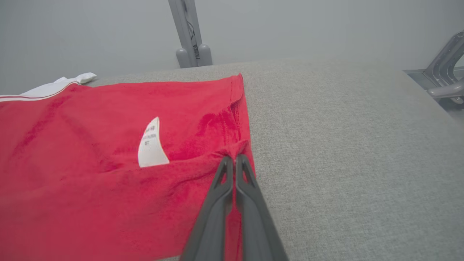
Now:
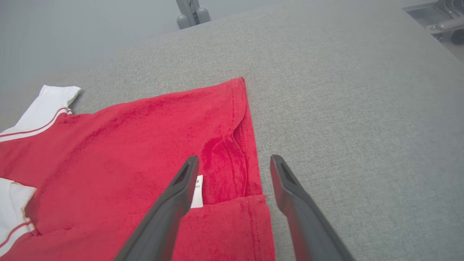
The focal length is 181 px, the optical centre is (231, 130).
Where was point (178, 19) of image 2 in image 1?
[177, 52]
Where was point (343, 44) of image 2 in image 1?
[368, 122]
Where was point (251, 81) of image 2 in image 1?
[261, 158]
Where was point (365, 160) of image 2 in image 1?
out of view
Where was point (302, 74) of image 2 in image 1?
[324, 157]
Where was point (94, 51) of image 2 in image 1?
[80, 70]
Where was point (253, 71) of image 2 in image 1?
[264, 143]
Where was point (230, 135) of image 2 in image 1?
moved
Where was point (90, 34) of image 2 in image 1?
[79, 53]
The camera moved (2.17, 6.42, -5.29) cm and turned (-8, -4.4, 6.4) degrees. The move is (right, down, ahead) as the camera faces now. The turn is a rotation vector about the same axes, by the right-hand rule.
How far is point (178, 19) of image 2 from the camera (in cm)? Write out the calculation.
In image 1: (177, 52)
Lens distortion: small
Corrected for the turn = (177, 52) rotated by (8, 4.4, -6.4) degrees = (178, 28)
Disparity in y = 28 − 19 = 9 px, too small to triangulate
Estimated depth ≈ 64.2 cm
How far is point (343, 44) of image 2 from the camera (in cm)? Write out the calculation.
In image 1: (368, 122)
Lens distortion: small
Corrected for the turn = (368, 122) rotated by (8, 4.4, -6.4) degrees = (391, 77)
Disparity in x = 391 − 343 = 48 px
Pixels from centre = 391 − 231 = 160 px
Depth = (focal length × move right − pixels from centre × move ahead) / disparity = (181 × 2.17 − 160 × (-5.29)) / 48 = (392.77 − (-846.4)) / 48 = 1239.17 / 48 = 25.8 cm
